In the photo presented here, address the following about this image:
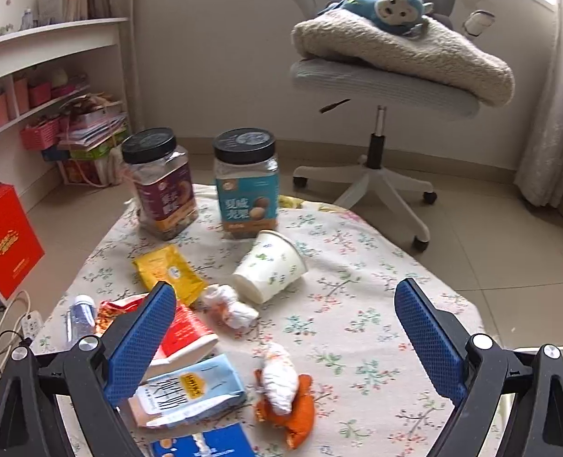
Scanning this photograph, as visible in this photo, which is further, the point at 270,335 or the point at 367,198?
the point at 367,198

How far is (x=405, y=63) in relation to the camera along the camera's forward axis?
0.49 m

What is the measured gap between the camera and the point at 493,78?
1.410 feet

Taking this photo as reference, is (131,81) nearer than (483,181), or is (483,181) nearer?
(131,81)

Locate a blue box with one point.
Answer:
(206, 456)

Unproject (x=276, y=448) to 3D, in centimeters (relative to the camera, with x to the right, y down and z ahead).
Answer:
(-0.6, 22.1, 21.9)

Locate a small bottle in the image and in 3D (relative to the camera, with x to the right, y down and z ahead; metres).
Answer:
[80, 318], at (-0.246, 0.117, 0.271)

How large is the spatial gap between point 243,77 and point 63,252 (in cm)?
104.3

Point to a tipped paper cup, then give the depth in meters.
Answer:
[271, 268], 0.354 meters

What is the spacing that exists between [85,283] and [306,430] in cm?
38.0

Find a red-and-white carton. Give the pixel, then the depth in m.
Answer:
(186,334), 0.289 m

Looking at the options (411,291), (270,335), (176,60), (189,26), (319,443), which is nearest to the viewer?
(411,291)

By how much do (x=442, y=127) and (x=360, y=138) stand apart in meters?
0.43

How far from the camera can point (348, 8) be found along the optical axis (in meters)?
0.57

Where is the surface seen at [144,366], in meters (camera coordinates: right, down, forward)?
(-0.047, 0.048, 0.080)

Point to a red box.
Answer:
(0, 238)

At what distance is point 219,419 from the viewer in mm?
243

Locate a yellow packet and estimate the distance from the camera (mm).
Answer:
(168, 273), 392 mm

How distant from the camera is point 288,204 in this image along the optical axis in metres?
0.54

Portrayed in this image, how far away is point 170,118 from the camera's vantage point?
127.7 cm

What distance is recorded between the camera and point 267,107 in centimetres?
121.8

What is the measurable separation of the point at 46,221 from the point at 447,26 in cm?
170.7

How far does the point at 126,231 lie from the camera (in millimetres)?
475
